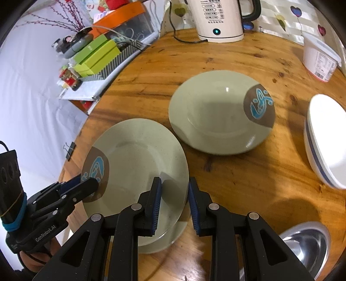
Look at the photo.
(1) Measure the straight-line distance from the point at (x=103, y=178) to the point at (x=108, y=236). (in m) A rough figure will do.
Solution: 0.11m.
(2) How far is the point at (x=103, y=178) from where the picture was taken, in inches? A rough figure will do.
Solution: 6in.
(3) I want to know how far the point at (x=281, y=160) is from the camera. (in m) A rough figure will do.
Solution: 0.12m.
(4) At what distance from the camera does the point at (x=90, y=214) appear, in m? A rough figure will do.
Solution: 0.13m.
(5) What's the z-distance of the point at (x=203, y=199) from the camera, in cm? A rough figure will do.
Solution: 9cm.
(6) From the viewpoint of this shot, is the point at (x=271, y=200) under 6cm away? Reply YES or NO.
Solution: NO.
